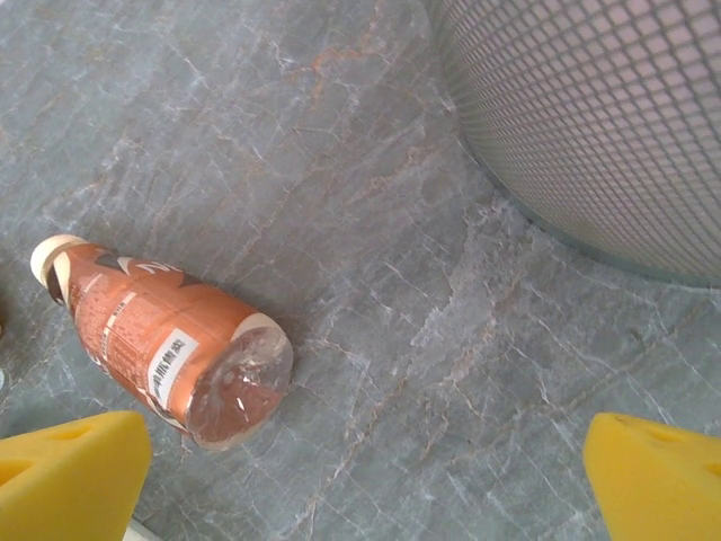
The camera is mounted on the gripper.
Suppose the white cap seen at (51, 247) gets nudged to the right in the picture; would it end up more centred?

yes

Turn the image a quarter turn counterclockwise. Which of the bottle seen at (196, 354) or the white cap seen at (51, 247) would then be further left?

the white cap

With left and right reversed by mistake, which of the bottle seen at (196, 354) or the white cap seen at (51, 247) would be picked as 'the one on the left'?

the bottle

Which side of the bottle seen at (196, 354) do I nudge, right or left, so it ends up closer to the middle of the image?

left

